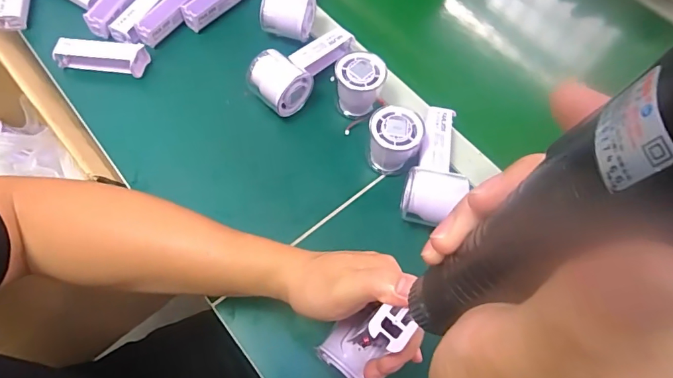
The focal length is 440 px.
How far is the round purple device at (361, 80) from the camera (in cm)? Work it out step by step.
Edge pixels: (361, 51), (361, 117)
True span ~ 7.8 cm
Span in pixels = 117 - 51 = 66 px
Depth = focal length * true span / span in pixels = 440 * 7.8 / 66 = 52.0 cm
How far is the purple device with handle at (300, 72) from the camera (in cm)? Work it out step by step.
Edge pixels: (340, 28), (271, 109)
True span ~ 13.2 cm
Span in pixels = sqrt((340 - 271)**2 + (109 - 28)**2) = 106 px
Depth = focal length * true span / span in pixels = 440 * 13.2 / 106 = 54.8 cm
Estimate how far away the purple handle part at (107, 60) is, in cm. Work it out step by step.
Edge pixels: (52, 52), (150, 62)
True span ~ 12.2 cm
Span in pixels = sqrt((150 - 52)**2 + (62 - 52)**2) = 99 px
Depth = focal length * true span / span in pixels = 440 * 12.2 / 99 = 54.2 cm
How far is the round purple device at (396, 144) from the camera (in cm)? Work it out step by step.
Edge pixels: (393, 105), (393, 173)
True span ~ 7.6 cm
Span in pixels = 173 - 105 = 68 px
Depth = focal length * true span / span in pixels = 440 * 7.6 / 68 = 49.2 cm
